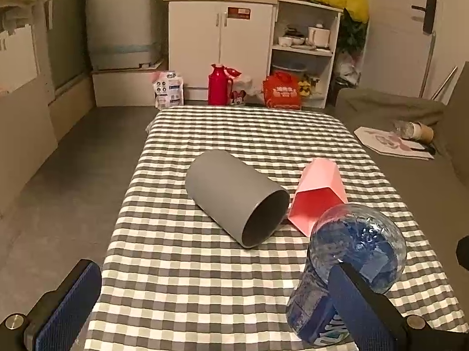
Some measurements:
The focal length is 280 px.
- Tapping the pink faceted cup near 318,195 on its left edge sends it which way, toward the centre or away from the centre of the image?
- Away from the centre
- In a depth visualization where nearer surfaces are drawn brighter, which would appear brighter, the pink faceted cup near 318,195 or the red flask?
- The pink faceted cup
- If the photo were a map with north at the top, would the grey round cup near 236,197 be north of the red flask?
- No
- Looking from the camera, should the label 'the red flask is on the right of the pink faceted cup near 318,195' be rejected?
- Yes
- Does the left side of the frame lie nearer to the washing machine near 123,11 than the right side does?
- Yes
